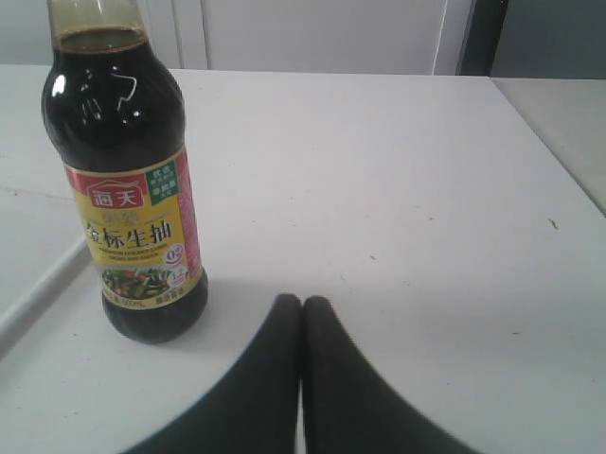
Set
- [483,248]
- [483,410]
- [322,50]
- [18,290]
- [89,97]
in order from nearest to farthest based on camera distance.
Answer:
[89,97]
[483,410]
[18,290]
[483,248]
[322,50]

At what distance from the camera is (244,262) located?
0.369 m

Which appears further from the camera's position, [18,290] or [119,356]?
[18,290]

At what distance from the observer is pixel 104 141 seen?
0.209 metres

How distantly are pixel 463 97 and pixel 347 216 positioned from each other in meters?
0.313

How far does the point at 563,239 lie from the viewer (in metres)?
0.395

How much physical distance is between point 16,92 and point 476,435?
0.668 m

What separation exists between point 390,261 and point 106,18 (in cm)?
26.0

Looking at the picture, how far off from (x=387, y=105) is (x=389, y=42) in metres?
0.527

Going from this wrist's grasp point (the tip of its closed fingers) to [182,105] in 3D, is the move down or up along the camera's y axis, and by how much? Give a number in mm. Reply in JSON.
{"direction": "up", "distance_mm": 83}

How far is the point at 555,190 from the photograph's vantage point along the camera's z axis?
45.3 cm

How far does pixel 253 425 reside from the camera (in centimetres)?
6.4

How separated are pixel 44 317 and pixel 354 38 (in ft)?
3.008

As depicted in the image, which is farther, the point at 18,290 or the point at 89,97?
the point at 18,290

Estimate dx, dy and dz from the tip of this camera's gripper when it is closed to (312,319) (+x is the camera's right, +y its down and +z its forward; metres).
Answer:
(0.003, -0.007, -0.018)

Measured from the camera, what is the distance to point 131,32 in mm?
212

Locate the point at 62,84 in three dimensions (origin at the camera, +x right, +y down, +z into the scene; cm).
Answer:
(-10.4, -5.3, 20.6)

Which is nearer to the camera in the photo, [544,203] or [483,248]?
[483,248]

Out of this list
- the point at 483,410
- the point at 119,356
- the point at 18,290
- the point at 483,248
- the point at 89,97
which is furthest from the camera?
the point at 483,248

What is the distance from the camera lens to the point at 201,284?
299mm

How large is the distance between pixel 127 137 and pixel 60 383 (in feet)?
0.555

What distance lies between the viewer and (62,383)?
0.284 meters

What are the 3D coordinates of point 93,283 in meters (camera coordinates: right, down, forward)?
(-0.155, 0.057, 0.350)

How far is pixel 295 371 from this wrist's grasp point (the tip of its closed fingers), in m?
0.034

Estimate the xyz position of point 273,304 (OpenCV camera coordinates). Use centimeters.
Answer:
(-2.0, 7.0, 33.4)

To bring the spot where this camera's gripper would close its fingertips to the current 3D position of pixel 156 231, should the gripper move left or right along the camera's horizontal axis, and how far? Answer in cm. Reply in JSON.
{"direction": "left", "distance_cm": 7.6}

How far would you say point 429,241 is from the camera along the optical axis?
1.284 ft
